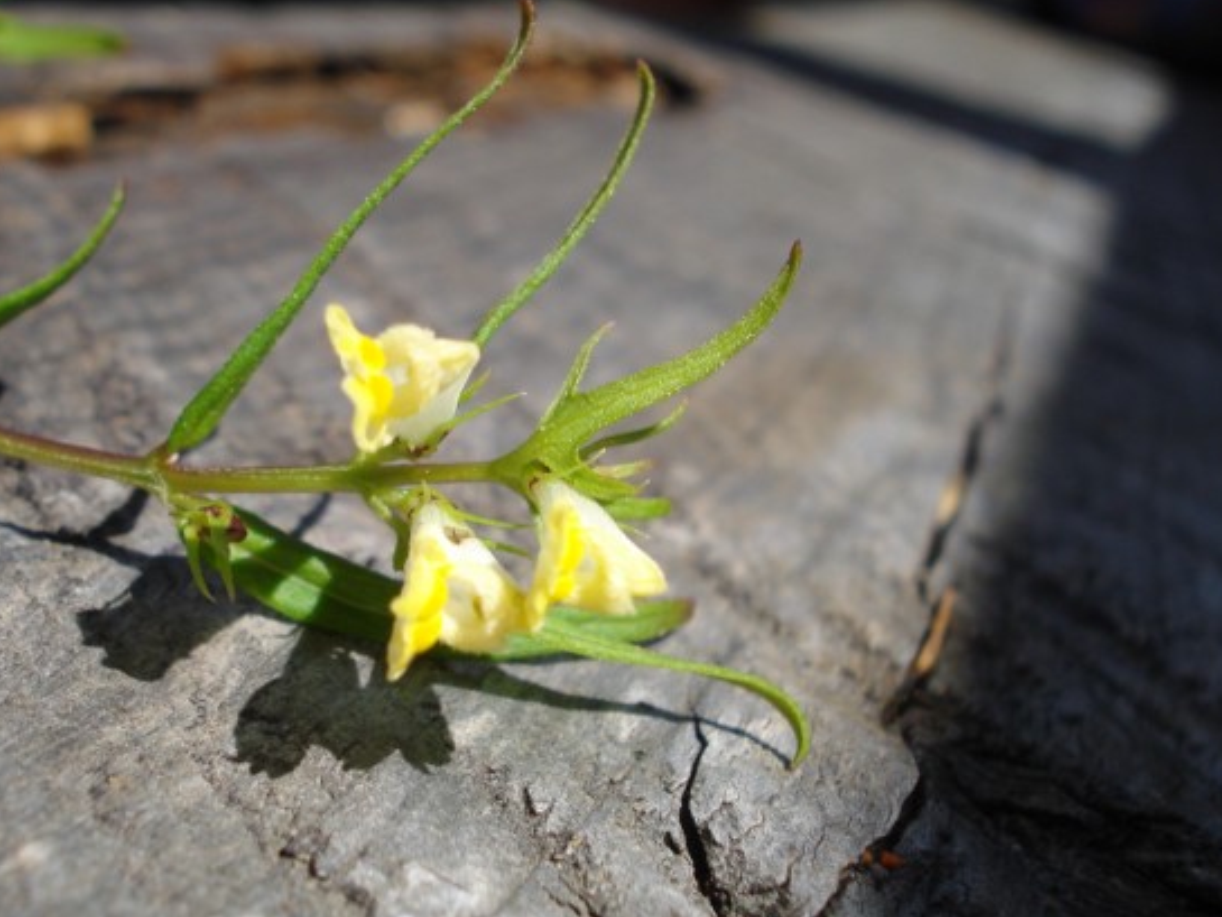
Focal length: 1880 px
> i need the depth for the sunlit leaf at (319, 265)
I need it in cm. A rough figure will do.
It's roughly 12 cm from the lens.
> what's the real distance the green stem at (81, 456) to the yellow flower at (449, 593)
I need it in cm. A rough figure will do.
Roughly 3 cm.
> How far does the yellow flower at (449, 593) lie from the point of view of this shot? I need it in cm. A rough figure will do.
I'd estimate 12 cm.
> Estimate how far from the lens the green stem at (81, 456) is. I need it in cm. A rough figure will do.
The green stem at (81, 456) sits about 13 cm away.
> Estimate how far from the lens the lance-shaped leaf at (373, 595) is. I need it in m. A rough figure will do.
0.13 m or so.
